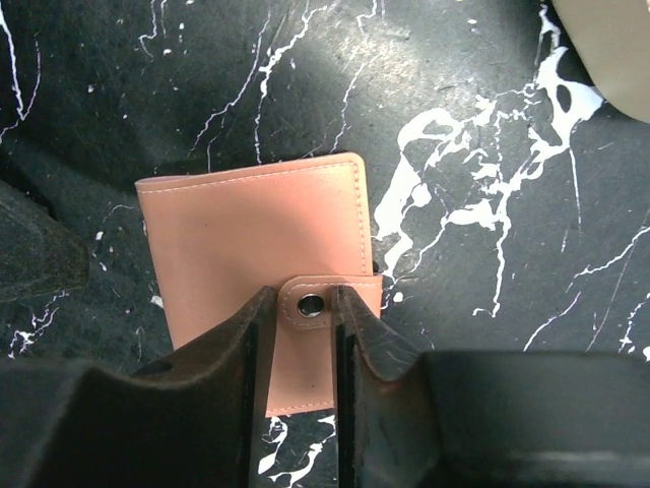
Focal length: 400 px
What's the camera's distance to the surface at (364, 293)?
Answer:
I'd say 6 in.
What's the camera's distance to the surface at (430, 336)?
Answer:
I'd say 7 in.
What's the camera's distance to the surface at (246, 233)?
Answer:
I'd say 5 in.
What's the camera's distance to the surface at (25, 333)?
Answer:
I'd say 7 in.
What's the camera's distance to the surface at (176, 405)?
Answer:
I'd say 2 in.
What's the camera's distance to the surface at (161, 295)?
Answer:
I'd say 6 in.
